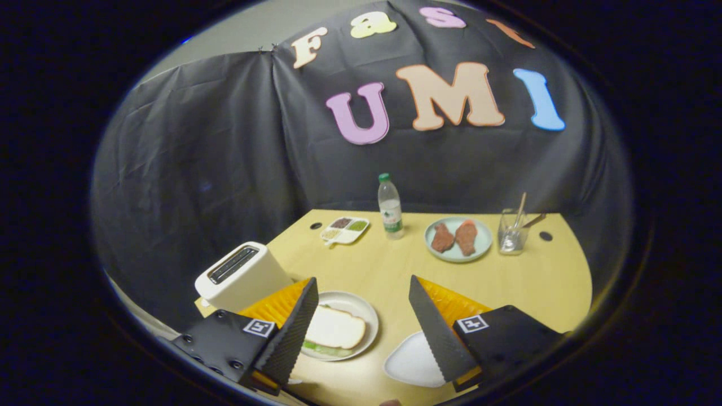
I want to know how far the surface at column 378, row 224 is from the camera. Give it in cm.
roughly 68.7 cm
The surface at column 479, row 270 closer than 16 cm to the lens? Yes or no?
no
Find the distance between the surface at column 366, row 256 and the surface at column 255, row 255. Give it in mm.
roughly 310 mm
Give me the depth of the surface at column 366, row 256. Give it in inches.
roughly 20.7 in
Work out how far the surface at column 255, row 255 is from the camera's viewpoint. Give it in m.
roughly 0.333 m
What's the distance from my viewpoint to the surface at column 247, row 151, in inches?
roughly 31.3 in
